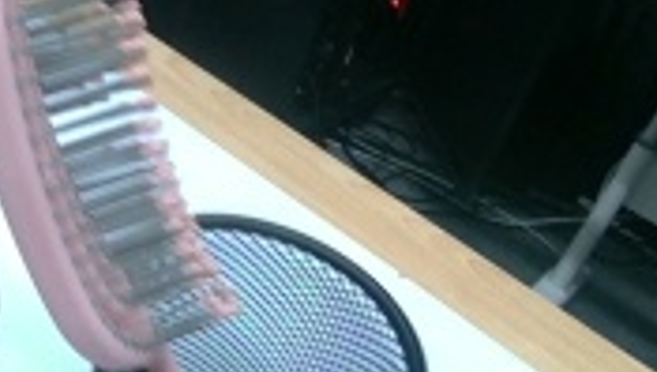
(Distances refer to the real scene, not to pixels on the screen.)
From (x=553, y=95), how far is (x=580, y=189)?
0.281 meters

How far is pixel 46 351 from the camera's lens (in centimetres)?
30.8

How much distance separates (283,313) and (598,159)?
184.1 cm

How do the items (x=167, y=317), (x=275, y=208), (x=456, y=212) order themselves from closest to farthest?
(x=167, y=317) < (x=275, y=208) < (x=456, y=212)

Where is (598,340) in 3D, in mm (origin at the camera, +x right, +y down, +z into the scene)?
(152, 87, 485)

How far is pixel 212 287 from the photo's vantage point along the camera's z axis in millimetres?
163

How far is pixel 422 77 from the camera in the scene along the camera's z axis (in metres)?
2.063

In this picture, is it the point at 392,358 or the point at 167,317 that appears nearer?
the point at 167,317

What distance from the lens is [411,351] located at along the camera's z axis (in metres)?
0.230

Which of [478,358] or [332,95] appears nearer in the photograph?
[478,358]

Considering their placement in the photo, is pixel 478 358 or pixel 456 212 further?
pixel 456 212

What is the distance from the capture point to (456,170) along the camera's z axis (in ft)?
6.068

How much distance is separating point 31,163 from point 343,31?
179.2 centimetres

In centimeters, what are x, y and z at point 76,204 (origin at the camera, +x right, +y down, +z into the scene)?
(-4.3, 0.3, 13.6)

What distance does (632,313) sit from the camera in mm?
1863

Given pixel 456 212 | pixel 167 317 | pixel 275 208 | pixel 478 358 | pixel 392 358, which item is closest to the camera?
pixel 167 317

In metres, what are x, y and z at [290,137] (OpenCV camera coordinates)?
(-0.026, -0.033, 0.551)

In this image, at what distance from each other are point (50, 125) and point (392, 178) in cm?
183.2

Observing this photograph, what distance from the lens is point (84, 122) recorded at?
0.134 meters

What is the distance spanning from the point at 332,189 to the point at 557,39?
119.6 cm

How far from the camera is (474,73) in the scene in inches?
72.22

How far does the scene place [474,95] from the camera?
1821 millimetres

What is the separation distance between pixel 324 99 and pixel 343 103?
86mm
